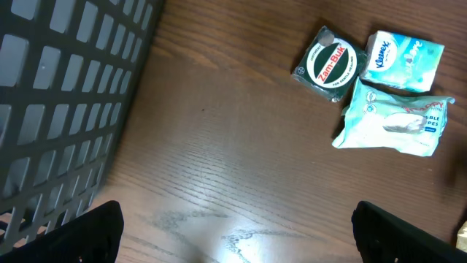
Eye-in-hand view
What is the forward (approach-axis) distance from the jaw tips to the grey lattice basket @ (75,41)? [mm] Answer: Roughly 94 millimetres.
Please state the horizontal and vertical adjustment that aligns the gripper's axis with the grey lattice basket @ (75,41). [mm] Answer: Left: 104 millimetres / up: 58 millimetres.
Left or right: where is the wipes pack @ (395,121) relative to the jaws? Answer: Right.
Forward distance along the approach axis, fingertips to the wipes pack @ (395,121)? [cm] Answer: Roughly 16.7 centimetres.
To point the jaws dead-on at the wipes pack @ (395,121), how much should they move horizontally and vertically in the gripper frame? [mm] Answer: Right: 176 millimetres / down: 31 millimetres.
